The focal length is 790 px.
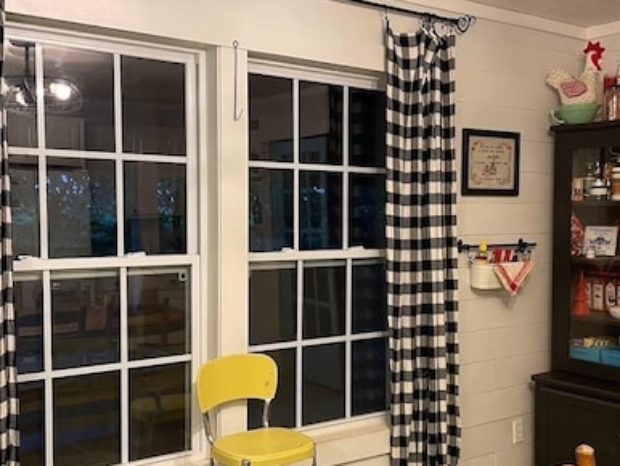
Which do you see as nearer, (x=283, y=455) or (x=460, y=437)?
(x=283, y=455)

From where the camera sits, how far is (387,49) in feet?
10.9

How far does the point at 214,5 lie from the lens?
9.61 ft

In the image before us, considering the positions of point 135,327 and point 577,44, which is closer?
point 135,327

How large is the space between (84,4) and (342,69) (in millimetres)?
1123

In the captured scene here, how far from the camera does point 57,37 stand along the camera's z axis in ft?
8.97

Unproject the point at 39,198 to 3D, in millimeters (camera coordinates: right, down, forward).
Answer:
(-916, -115, 2714)

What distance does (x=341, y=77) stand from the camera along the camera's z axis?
340 cm

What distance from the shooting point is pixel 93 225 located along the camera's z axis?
2826mm

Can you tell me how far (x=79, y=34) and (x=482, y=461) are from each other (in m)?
2.66

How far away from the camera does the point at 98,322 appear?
9.35 feet

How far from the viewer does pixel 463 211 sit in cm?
368

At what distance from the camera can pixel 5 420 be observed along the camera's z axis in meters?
2.43

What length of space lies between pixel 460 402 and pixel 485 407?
21 centimetres

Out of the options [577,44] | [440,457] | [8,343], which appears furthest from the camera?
[577,44]

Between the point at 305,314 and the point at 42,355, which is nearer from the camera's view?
the point at 42,355

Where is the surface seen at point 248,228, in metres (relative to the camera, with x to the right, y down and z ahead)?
(-0.24, -0.01, 3.05)

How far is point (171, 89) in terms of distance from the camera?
299 cm

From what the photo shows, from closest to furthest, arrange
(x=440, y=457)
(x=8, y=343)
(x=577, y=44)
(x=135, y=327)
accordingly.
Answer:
(x=8, y=343) → (x=135, y=327) → (x=440, y=457) → (x=577, y=44)

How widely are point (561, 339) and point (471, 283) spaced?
625 millimetres

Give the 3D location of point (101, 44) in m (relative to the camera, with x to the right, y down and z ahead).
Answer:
(-0.72, -0.66, 2.82)

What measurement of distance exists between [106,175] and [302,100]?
0.90 m

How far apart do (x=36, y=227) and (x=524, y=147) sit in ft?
7.81
